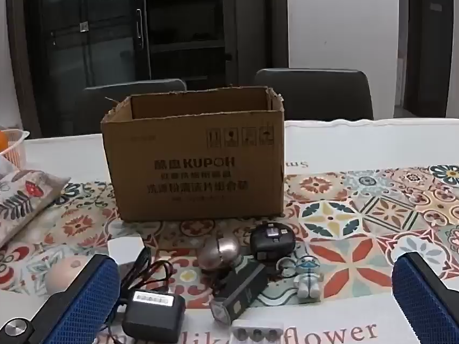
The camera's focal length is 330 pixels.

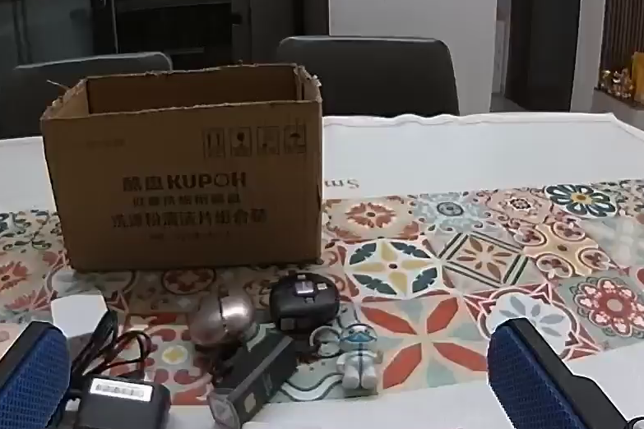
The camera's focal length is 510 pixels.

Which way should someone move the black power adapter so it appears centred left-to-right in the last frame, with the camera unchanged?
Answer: right
